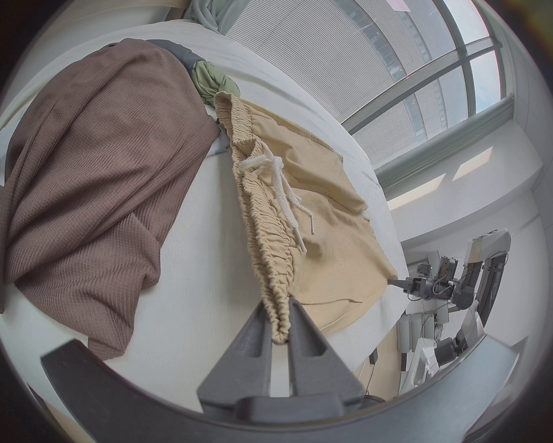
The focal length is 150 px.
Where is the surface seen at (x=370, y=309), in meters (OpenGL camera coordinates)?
(0.238, -0.222, -0.302)

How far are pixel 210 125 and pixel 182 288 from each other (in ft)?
0.657

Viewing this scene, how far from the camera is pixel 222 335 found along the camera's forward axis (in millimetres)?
116

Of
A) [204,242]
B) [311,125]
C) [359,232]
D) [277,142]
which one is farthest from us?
[311,125]

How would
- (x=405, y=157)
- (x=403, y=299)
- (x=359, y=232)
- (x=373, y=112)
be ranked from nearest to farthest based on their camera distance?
(x=359, y=232) < (x=403, y=299) < (x=373, y=112) < (x=405, y=157)

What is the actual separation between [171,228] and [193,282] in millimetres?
55

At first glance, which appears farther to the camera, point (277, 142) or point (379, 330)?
point (379, 330)

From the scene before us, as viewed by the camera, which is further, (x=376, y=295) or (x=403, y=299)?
(x=403, y=299)

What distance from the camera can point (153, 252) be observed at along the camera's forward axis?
0.319 ft

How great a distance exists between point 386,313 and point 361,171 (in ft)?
2.350

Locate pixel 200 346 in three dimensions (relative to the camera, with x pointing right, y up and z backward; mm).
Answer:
(-68, -112, -100)

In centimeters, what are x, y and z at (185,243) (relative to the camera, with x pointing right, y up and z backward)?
(-8.8, -2.1, -13.0)

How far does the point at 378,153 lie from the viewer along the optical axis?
1.407 metres

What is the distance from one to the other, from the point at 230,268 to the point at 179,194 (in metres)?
0.094

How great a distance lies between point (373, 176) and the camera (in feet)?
3.337

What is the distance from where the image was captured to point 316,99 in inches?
40.47

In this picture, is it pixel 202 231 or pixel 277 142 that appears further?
pixel 277 142

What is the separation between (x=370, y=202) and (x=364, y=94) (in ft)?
3.751

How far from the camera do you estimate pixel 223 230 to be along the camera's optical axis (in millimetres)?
160

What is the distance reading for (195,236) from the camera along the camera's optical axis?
13.9cm

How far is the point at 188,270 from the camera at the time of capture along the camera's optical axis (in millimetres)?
122

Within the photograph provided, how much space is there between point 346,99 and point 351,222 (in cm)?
133.1

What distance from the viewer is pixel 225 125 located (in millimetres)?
175
